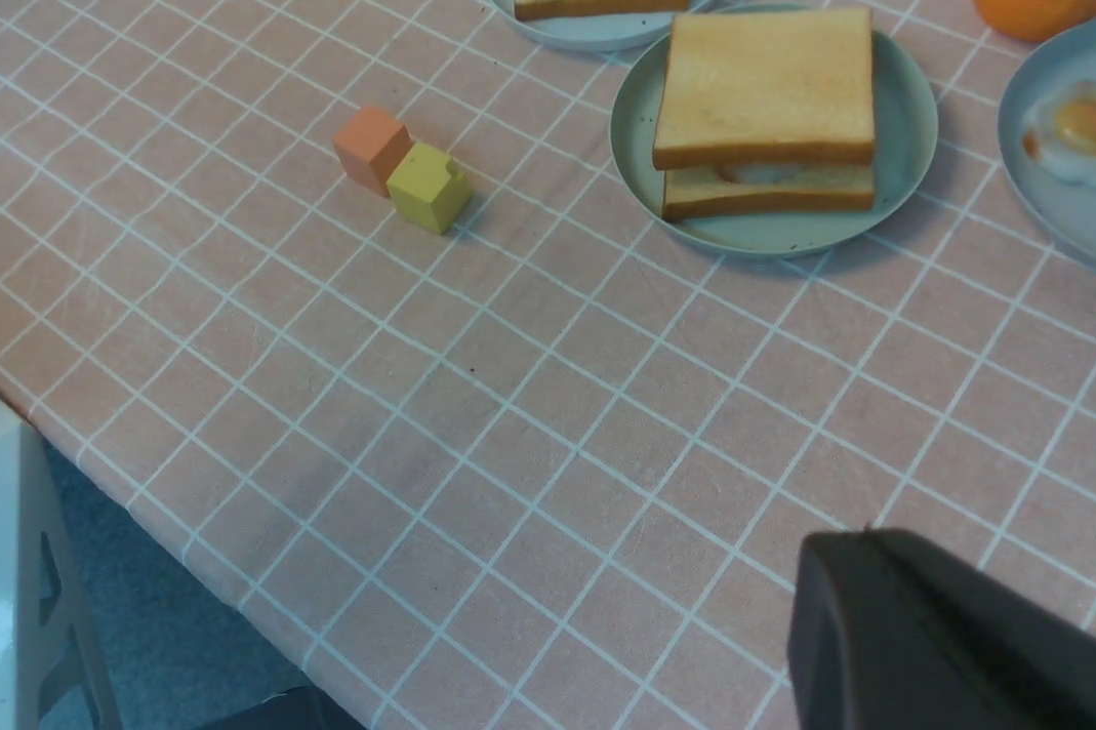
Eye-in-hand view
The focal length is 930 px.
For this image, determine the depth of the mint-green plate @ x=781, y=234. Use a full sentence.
The z-distance from the camera to the mint-green plate @ x=781, y=234 is 21.5 inches.

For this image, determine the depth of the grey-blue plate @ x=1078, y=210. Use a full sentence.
The z-distance from the camera to the grey-blue plate @ x=1078, y=210 is 20.6 inches.

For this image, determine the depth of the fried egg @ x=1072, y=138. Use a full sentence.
The z-distance from the camera to the fried egg @ x=1072, y=138 is 21.1 inches.

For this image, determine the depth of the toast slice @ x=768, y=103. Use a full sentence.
The z-distance from the camera to the toast slice @ x=768, y=103 is 21.0 inches.

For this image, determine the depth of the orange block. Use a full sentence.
The z-distance from the camera to the orange block is 22.6 inches.

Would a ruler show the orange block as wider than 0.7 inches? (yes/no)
yes

